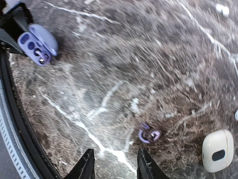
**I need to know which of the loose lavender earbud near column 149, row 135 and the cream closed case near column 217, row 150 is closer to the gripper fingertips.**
The loose lavender earbud.

